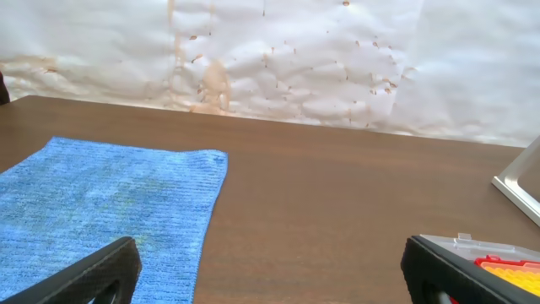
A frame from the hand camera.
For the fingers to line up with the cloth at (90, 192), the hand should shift 0.238 metres to the left.
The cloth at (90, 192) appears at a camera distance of 0.350 metres.
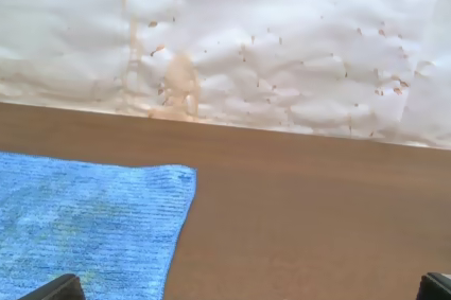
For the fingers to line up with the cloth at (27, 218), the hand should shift 0.235 metres to the left.
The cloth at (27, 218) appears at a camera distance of 0.351 metres.
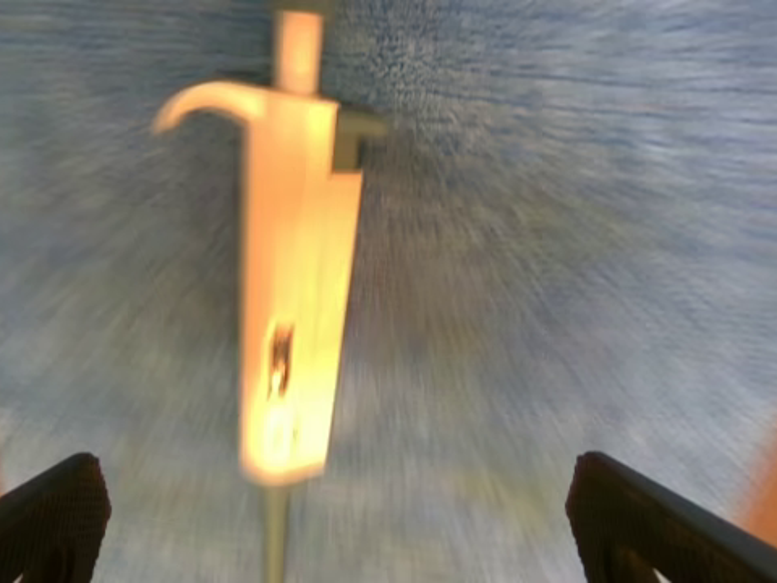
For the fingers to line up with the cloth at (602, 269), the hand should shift 0.081 metres to the right.
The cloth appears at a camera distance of 0.163 metres.
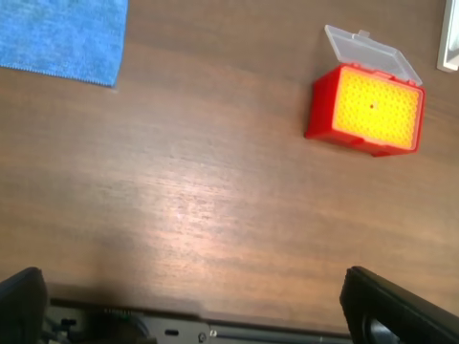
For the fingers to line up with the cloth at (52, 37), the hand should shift 0.175 metres to the left.
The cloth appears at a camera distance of 0.354 metres.
